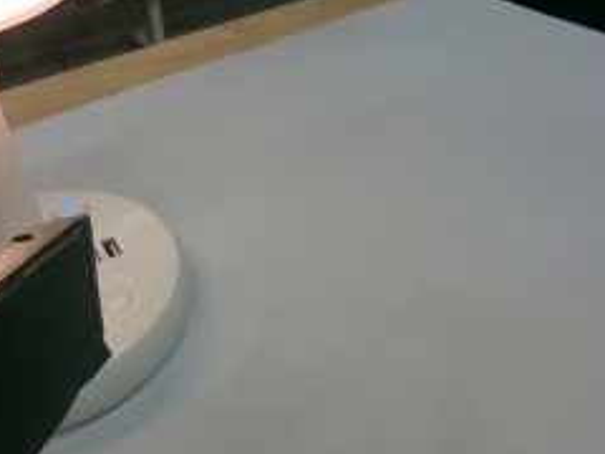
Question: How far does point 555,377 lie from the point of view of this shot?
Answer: 23 cm.

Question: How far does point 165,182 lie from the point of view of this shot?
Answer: 32 cm.

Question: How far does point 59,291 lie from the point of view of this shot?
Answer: 8 cm.

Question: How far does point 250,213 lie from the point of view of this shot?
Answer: 30 cm.

